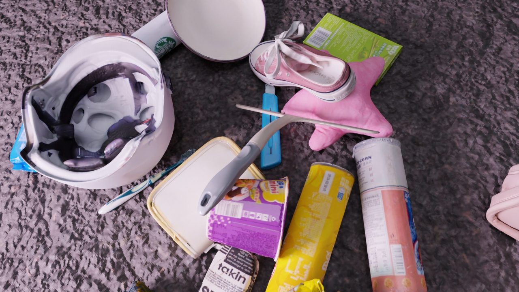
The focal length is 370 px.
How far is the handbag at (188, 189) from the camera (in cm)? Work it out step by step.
Edge pixels: (172, 239), (254, 164)
Real size across the view ≈ 17.1 cm
Size in the image = √((254 - 172)² + (239 - 164)²) = 111 px
Distance from the camera = focal length · real size / size in the image = 370 · 17.1 / 111 = 57.0 cm
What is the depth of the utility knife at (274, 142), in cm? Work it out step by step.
Edge pixels: (270, 85), (270, 168)
Real size across the view ≈ 14.3 cm
Size in the image = 168 - 85 = 83 px
Distance from the camera = focal length · real size / size in the image = 370 · 14.3 / 83 = 63.7 cm
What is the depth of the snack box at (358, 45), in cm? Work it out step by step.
Edge pixels: (317, 23), (391, 66)
Real size across the view ≈ 15.5 cm
Size in the image = √((391 - 317)² + (66 - 23)²) = 86 px
Distance from the camera = focal length · real size / size in the image = 370 · 15.5 / 86 = 66.7 cm
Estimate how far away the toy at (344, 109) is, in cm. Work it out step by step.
Edge pixels: (382, 58), (311, 149)
Real size across the view ≈ 19.1 cm
Size in the image = √((382 - 311)² + (149 - 58)²) = 115 px
Distance from the camera = focal length · real size / size in the image = 370 · 19.1 / 115 = 61.5 cm
